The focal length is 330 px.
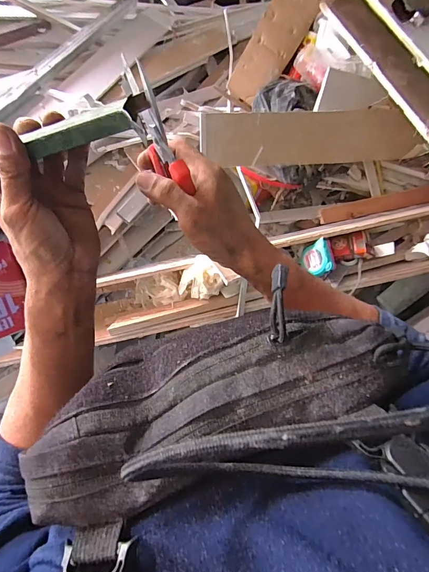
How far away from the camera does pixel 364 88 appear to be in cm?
69.0

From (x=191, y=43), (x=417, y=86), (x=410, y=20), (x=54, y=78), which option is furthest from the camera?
(x=191, y=43)

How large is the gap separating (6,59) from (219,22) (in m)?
0.659

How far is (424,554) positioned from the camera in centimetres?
15.3

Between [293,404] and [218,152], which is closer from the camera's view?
[293,404]

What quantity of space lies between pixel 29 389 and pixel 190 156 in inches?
10.04

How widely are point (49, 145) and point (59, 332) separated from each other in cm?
15.2

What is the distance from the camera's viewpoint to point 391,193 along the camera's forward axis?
873 millimetres

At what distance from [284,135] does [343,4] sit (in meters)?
0.254

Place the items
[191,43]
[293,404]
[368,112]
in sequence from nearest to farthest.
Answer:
1. [293,404]
2. [368,112]
3. [191,43]

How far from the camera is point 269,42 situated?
0.775 m

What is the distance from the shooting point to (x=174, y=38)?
999 mm

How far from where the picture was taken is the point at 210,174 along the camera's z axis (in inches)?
11.37

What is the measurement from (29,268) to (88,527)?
0.187 m

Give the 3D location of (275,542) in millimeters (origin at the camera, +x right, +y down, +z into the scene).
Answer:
(29, 124, 165)

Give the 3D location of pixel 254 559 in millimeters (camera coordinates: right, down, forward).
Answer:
(19, 131, 163)

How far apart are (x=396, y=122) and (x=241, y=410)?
2.486 feet

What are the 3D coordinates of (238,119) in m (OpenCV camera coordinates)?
(0.046, -0.328, 0.650)

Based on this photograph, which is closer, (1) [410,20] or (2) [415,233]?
(1) [410,20]

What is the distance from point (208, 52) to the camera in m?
1.004

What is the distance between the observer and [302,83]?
756 millimetres

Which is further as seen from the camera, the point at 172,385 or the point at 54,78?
the point at 54,78

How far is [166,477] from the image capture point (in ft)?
0.601
